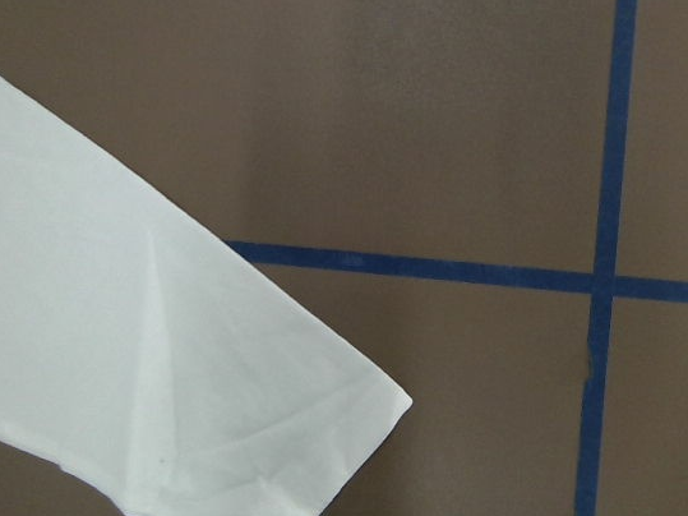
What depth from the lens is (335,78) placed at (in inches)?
11.72

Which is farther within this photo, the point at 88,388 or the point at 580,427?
the point at 88,388

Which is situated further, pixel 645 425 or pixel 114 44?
pixel 114 44

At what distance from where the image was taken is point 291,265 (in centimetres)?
29.9

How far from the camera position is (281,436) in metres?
0.298

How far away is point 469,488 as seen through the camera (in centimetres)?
28.9

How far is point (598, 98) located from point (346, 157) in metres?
0.126

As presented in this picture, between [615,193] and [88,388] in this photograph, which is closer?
[615,193]

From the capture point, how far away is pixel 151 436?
0.304 meters

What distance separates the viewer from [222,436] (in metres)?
0.301

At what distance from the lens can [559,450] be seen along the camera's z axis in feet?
0.936

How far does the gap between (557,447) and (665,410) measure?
54mm

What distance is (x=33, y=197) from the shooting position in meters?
0.312

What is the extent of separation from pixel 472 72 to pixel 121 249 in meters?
0.201

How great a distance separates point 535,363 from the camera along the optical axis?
11.30 inches

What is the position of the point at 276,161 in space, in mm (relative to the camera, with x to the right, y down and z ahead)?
(-35, -49, 300)

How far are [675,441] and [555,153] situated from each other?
147 mm

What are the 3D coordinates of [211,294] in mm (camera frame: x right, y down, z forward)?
(-68, 19, 302)

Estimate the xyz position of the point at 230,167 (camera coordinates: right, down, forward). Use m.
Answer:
(-0.058, -0.046, 0.302)

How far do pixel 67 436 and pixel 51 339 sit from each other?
51 mm

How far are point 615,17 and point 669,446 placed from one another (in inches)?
8.17
